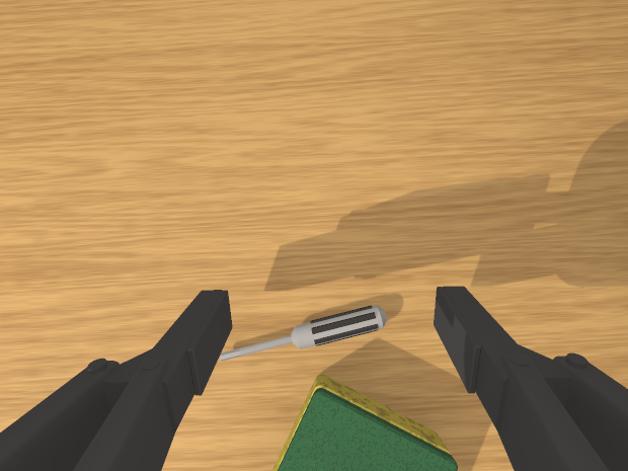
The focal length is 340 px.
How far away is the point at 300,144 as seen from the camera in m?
0.172

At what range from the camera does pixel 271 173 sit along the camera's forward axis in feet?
0.563

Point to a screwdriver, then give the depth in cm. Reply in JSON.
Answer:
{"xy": [322, 331], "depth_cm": 15.2}

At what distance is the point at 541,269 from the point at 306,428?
0.131m

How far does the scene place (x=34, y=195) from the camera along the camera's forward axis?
17.6cm

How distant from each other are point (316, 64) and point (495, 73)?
9.4 cm

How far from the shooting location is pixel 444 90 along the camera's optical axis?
0.563 feet

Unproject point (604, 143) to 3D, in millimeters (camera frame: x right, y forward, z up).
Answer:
(147, 165, 47)

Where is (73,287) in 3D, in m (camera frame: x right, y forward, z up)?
(-0.119, 0.171, -0.025)

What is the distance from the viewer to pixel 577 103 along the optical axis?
0.550 feet

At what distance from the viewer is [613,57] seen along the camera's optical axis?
0.169 meters

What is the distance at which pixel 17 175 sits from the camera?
6.99 inches

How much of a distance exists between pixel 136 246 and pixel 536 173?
0.204 meters

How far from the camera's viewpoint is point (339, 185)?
0.169 m

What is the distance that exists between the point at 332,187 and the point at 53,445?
134 millimetres
